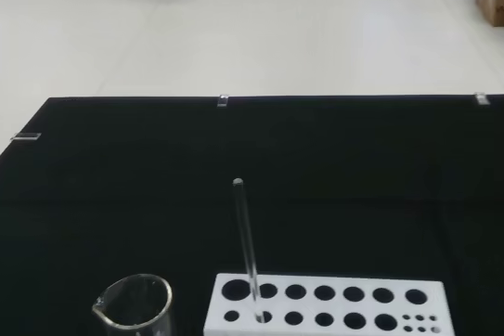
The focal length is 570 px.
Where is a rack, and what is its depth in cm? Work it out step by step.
Position in the image: (329, 313)
Opposite edges: (209, 310), (448, 310)
Size in the image = 448 − 209 = 239 px
True size ≈ 22.6 cm
Depth = focal length × true size / size in the image = 570 × 22.6 / 239 = 53.9 cm
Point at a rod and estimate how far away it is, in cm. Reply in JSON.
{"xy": [246, 246], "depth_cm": 49.2}
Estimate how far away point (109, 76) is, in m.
2.638
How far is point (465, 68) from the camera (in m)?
2.708
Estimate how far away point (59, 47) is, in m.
2.929
